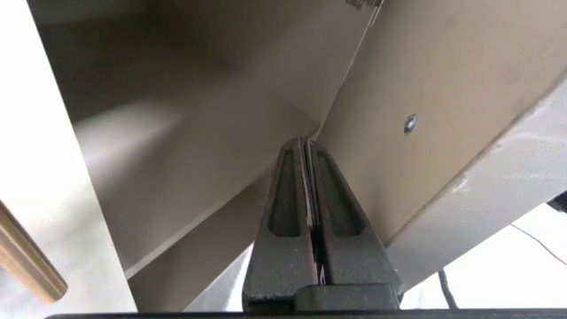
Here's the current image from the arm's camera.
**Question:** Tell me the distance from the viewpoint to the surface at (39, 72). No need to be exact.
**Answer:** Looks like 10 cm.

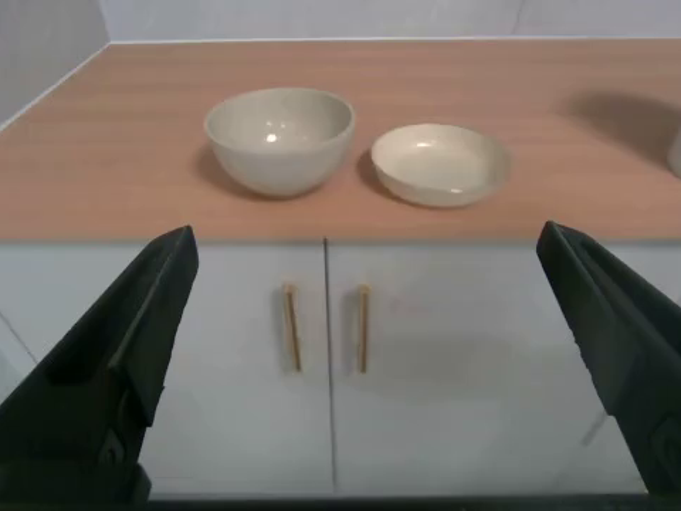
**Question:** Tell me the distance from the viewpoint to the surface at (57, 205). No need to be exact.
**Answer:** Looks like 43 cm.

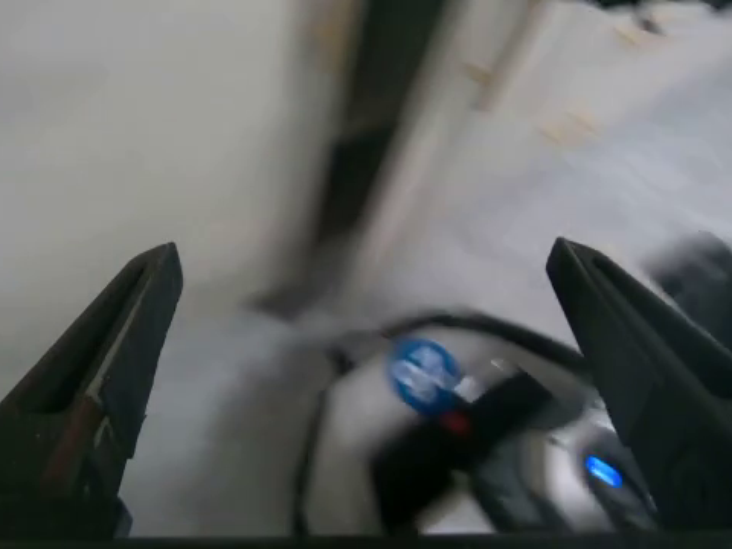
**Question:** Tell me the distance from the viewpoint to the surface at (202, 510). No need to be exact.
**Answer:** Looks like 70 cm.

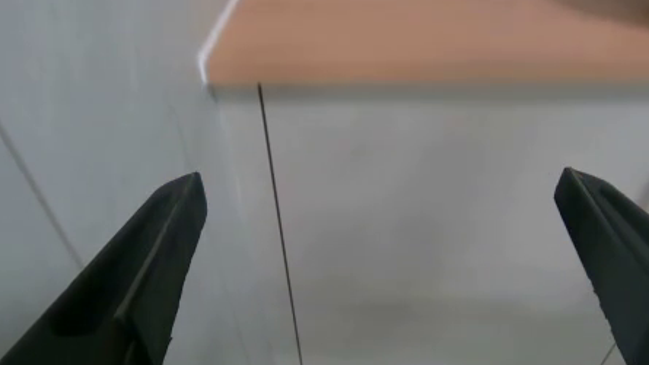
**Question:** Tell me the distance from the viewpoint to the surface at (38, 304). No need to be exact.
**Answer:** Looks like 16 cm.

